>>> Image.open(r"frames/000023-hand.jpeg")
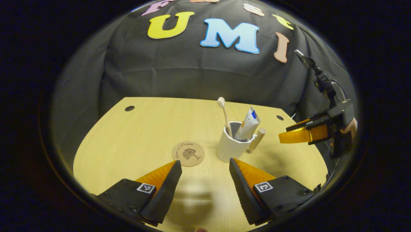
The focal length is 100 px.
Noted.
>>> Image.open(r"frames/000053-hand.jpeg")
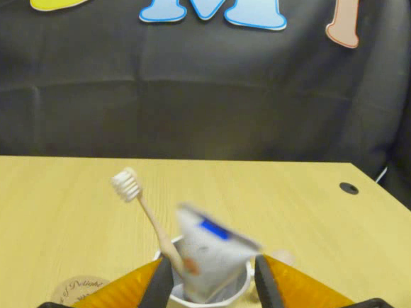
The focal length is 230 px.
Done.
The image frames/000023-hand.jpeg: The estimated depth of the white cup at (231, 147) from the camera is 24cm.
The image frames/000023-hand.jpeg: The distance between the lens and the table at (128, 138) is 30cm.
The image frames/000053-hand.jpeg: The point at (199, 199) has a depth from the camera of 42cm.
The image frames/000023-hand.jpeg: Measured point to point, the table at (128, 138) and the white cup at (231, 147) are 36cm apart.
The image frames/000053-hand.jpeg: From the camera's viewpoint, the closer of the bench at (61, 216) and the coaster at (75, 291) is the coaster.
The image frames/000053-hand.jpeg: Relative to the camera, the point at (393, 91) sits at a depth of 67cm.
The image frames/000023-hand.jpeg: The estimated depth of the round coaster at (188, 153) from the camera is 30cm.
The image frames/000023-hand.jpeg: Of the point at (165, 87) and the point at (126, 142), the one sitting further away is the point at (165, 87).
